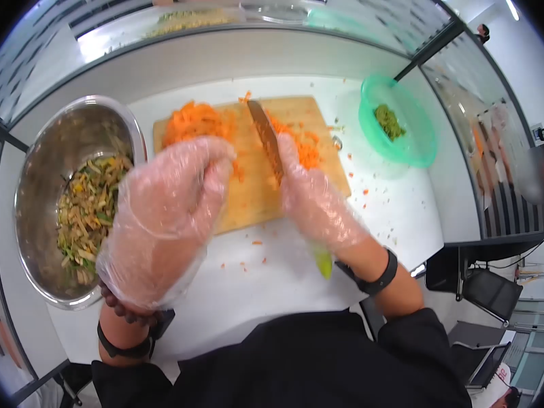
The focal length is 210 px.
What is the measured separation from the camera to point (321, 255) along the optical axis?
0.258 meters

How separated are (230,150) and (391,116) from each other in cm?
44.8

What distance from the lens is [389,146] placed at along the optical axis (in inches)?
16.54

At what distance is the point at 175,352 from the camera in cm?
26.6

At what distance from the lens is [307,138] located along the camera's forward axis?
360 mm

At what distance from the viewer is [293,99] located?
0.364 metres

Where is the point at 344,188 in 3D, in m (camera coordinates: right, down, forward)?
(0.130, -0.028, 0.359)

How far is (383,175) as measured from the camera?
40.8cm

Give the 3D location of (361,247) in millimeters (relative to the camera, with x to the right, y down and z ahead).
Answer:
(109, 52, 233)

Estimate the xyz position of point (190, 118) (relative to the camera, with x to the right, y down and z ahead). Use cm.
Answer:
(-12.3, -13.0, 28.1)

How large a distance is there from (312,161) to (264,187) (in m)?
0.095

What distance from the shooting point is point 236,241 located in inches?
12.57

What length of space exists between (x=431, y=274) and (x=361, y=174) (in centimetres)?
86.4

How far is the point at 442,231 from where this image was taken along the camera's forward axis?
17.05 inches

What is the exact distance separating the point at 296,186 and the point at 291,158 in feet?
0.145

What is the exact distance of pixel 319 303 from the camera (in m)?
0.329

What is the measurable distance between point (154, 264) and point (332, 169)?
1.056ft

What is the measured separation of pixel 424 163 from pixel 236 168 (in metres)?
0.478
